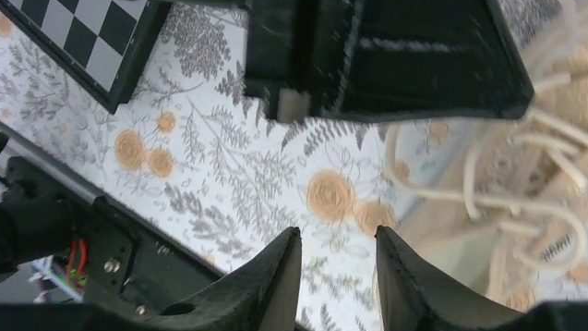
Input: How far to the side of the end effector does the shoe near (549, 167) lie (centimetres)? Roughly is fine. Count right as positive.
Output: 11
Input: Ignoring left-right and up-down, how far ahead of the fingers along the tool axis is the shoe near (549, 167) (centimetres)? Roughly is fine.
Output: 6
